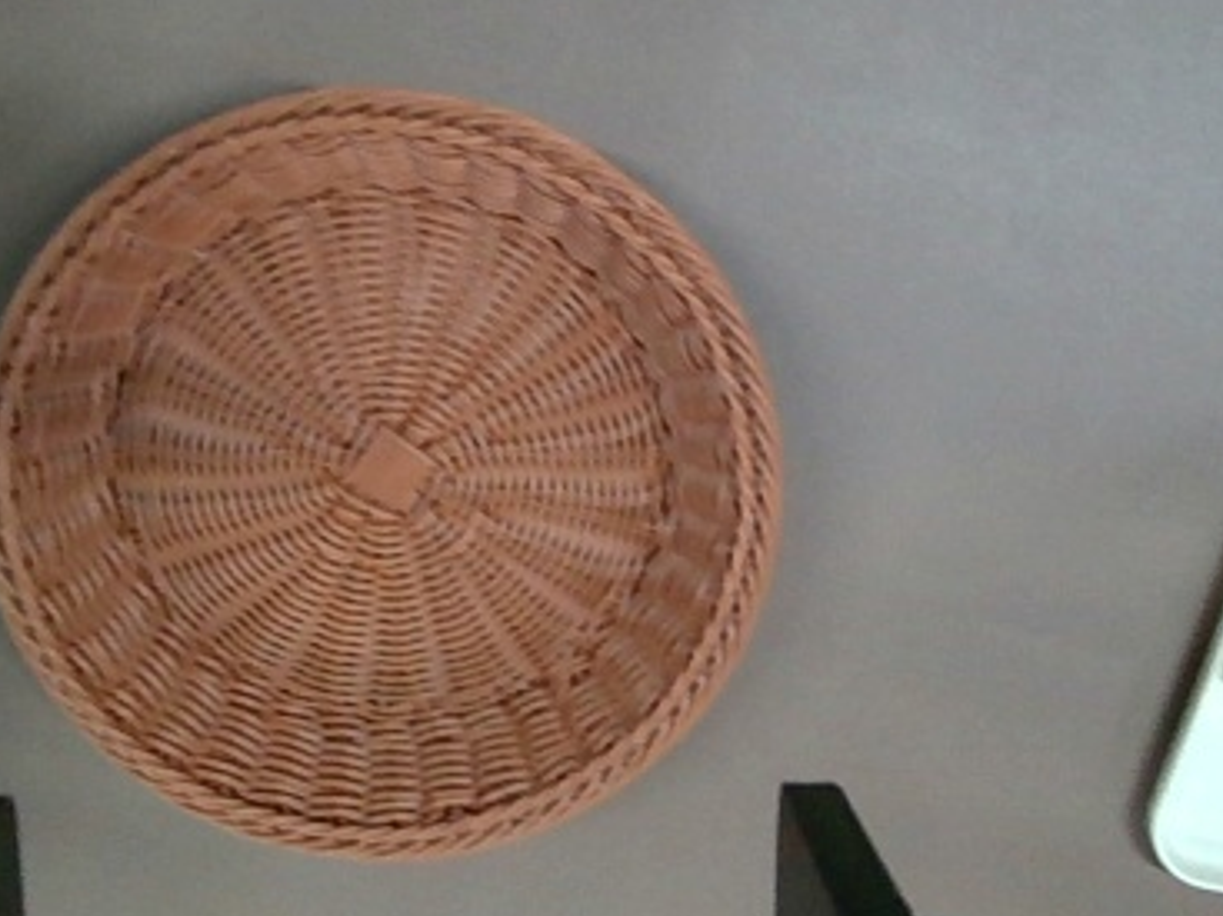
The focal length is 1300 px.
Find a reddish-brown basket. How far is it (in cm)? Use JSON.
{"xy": [374, 454], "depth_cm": 50.5}
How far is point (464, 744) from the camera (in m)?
0.53
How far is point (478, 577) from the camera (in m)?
0.52
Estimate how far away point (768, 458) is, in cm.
47.2
